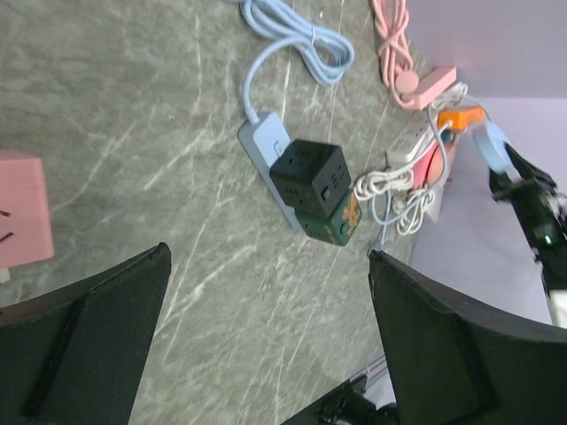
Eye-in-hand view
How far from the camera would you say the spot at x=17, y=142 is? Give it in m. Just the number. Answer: 0.23
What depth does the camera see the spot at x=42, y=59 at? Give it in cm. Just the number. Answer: 23
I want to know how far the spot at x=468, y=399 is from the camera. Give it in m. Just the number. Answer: 0.07
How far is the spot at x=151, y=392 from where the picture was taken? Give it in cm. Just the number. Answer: 35
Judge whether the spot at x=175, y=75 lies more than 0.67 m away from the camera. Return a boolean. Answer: False
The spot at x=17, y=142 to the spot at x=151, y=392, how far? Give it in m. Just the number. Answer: 0.27
